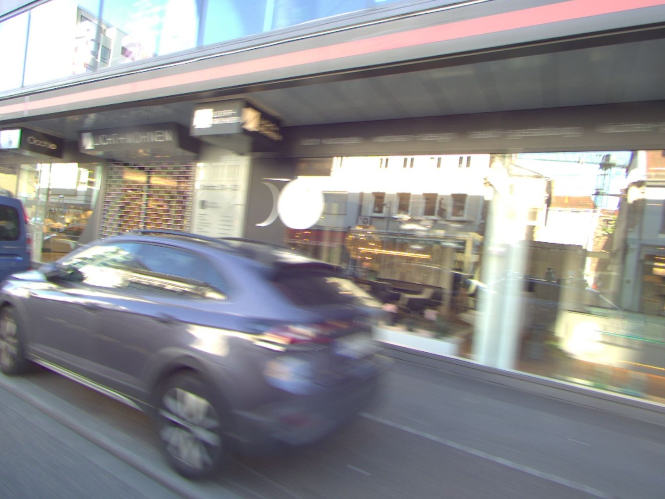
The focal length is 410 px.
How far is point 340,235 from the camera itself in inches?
508

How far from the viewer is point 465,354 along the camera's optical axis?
6.62 metres

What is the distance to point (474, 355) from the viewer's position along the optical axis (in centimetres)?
669

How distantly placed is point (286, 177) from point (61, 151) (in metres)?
6.75

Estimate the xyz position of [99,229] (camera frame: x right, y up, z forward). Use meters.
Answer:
(-5.78, 0.47, 9.89)

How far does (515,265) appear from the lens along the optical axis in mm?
5557

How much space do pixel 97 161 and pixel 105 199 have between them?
1009 millimetres

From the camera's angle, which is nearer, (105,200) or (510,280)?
(510,280)

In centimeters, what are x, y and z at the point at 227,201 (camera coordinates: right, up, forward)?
(-206, 90, 789)

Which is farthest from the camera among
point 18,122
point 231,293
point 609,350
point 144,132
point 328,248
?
point 328,248

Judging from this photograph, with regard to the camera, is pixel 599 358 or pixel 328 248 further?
pixel 328 248

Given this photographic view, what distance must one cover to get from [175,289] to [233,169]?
512cm

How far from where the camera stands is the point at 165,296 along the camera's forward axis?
9.64 ft

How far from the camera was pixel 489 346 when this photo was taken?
5657mm

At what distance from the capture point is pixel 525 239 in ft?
18.1

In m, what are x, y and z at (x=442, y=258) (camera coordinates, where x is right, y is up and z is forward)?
(3.16, -0.27, 11.98)

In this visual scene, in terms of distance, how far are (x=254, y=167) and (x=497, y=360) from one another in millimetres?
5052

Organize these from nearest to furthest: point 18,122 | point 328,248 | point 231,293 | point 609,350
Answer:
point 231,293 < point 609,350 < point 18,122 < point 328,248

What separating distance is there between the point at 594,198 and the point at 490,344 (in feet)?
14.9

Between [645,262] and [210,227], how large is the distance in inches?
358

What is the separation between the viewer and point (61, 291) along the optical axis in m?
3.40

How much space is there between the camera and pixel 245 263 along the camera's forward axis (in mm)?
2787
